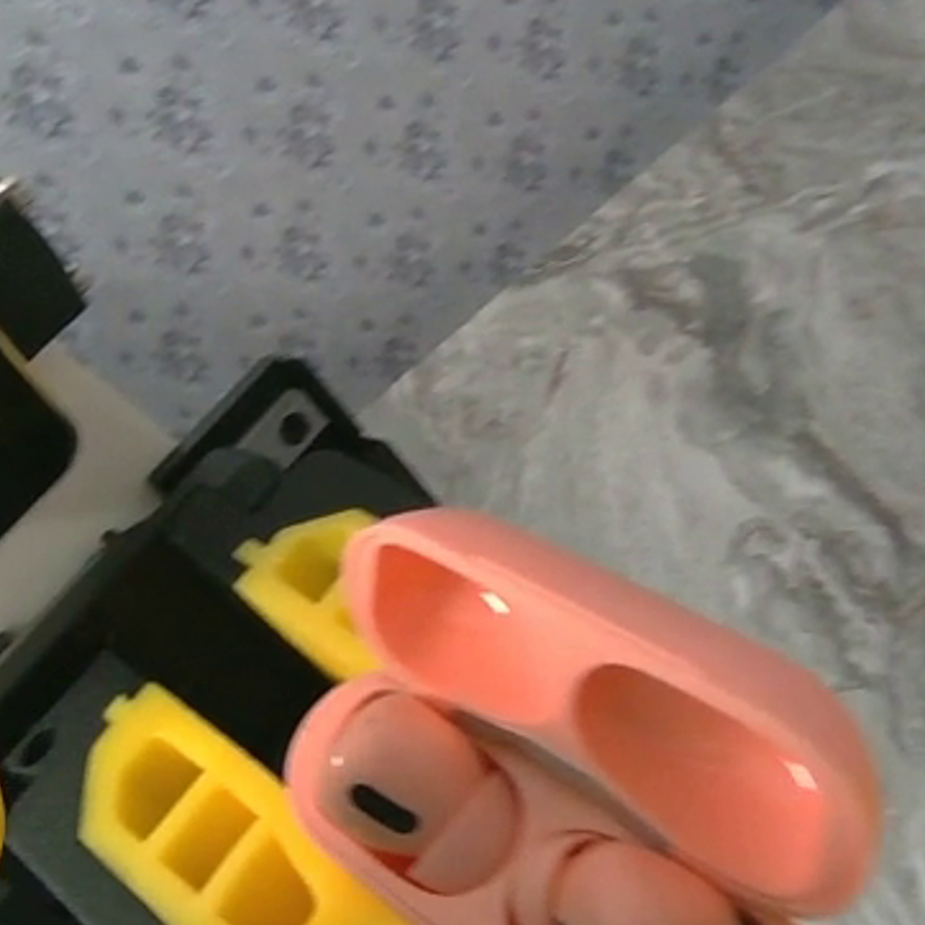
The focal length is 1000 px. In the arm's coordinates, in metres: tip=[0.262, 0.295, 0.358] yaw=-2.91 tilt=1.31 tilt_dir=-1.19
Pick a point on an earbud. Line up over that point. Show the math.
Earbud: pixel (408, 785)
Going straight down, the gripper lands at: (530, 796)
Error right in the picture: about -0.010 m
Error up in the picture: about 0.000 m
Picture right, in the arm's axes = (cos(yaw), sin(yaw)) = (cos(-2.91), sin(-2.91)) = (-0.973, -0.230)
Picture up, in the arm's axes = (-sin(yaw), cos(yaw)) = (0.230, -0.973)
Move = error right * picture right + error up * picture up = -0.010 * (-0.973, -0.230) + 0.000 * (0.230, -0.973) = (0.010, 0.002) m
New position = tip + move = (0.262, 0.295) + (0.010, 0.002) = (0.272, 0.297) m
Distance to move = sqrt(0.010^2 + 0.002^2) = 0.010 m
Already lined up (within 0.02 m)? 0.010 < 0.02, so yes
